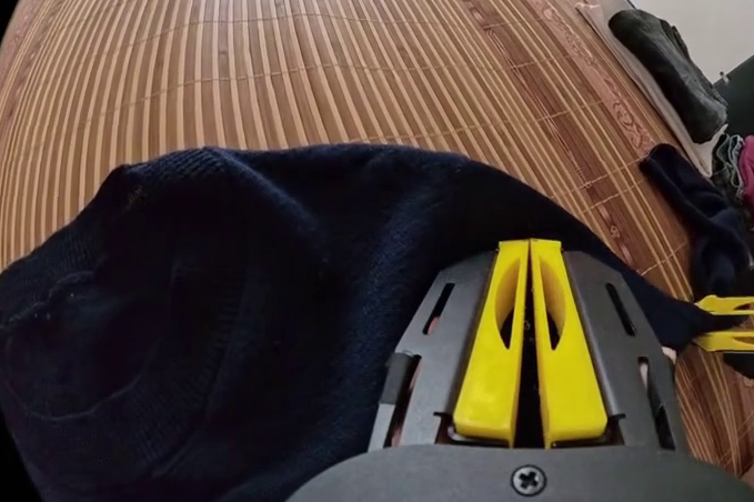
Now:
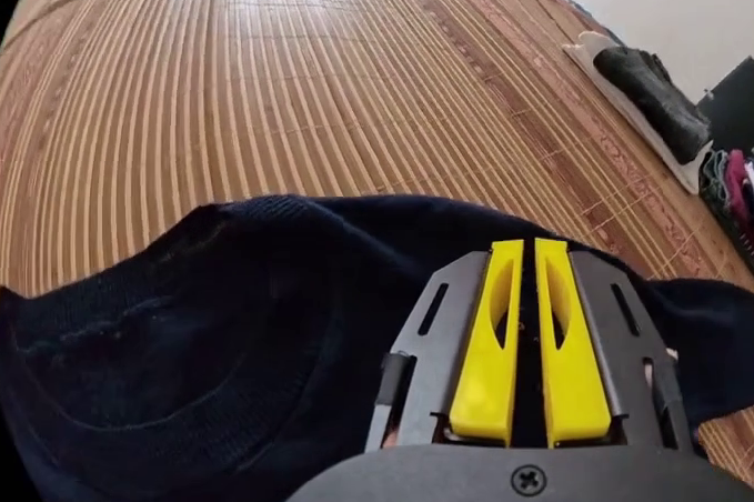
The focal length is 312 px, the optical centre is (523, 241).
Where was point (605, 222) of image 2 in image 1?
[608, 199]
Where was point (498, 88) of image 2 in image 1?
[498, 37]
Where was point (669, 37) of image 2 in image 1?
[689, 11]
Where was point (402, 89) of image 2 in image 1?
[384, 31]
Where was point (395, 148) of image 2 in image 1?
[365, 95]
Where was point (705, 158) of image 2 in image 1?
[719, 141]
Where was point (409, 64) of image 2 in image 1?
[397, 6]
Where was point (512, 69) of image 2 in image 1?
[516, 20]
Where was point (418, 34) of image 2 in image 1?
out of view
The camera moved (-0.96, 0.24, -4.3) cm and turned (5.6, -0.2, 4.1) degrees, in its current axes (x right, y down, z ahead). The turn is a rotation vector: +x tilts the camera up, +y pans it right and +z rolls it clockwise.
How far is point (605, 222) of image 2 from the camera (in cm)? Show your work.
In image 1: (608, 199)
Lens distortion: small
Without the rotation = (608, 199) rotated by (-5.6, 0.2, -4.1) degrees = (606, 224)
Parallax in y = 224 - 222 = 2 px, too small to triangulate
Estimated depth ≈ 34.8 cm
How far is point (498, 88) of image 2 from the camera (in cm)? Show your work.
In image 1: (498, 37)
Lens distortion: too large to triangulate
Estimated depth ≈ 37.2 cm
